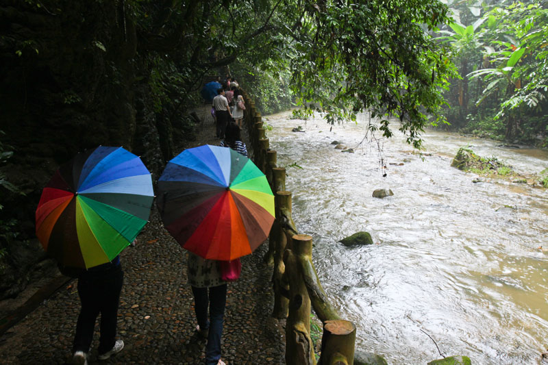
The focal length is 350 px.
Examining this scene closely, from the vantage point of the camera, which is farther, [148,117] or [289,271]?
[148,117]

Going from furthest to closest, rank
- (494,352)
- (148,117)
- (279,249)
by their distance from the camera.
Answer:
(148,117)
(494,352)
(279,249)

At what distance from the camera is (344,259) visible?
6414mm

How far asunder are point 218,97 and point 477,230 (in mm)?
7030

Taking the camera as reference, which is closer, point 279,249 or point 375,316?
point 279,249

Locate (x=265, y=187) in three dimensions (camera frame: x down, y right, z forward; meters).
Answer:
(0.03, -0.05, 2.19)

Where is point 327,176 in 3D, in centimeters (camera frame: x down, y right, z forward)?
(-21, 180, 1176)

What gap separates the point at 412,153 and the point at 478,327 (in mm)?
11455

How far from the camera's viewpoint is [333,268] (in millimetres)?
6066

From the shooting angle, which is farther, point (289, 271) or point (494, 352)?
point (494, 352)

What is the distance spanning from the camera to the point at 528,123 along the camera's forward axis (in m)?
17.2

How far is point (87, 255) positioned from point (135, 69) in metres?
4.43

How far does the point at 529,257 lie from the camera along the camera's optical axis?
694cm

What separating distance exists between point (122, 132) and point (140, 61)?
1.50 metres

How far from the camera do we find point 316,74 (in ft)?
21.1

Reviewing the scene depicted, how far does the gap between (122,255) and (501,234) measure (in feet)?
26.1

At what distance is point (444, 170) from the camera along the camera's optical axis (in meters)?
12.9

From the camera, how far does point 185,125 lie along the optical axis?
10773 mm

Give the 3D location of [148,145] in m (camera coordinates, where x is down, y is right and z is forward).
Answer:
(-0.68, -2.30, 6.33)

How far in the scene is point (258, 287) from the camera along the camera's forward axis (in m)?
3.86

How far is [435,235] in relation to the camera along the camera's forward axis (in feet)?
25.6

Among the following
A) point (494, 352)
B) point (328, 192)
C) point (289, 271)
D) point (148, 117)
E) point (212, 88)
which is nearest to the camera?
point (289, 271)

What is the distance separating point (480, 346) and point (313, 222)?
4134 millimetres
